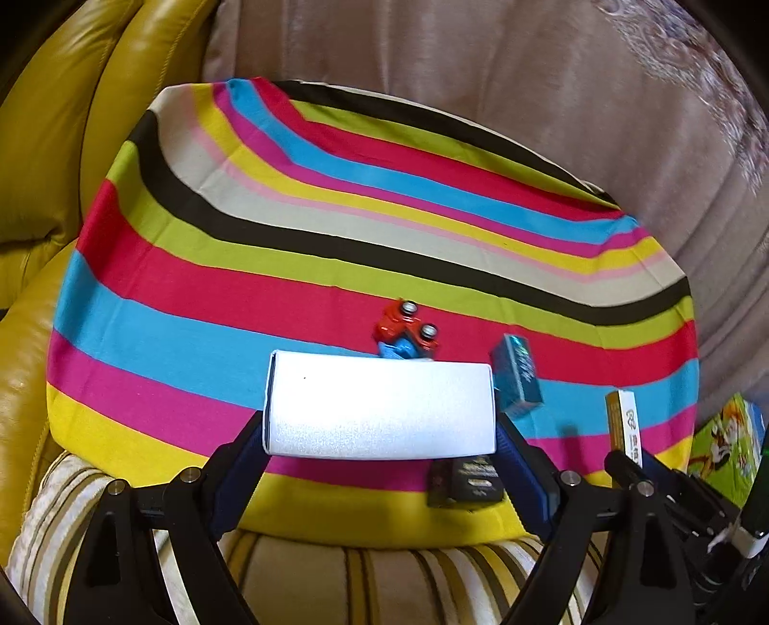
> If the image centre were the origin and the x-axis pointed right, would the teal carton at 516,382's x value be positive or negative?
positive
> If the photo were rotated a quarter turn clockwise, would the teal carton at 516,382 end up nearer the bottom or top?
bottom
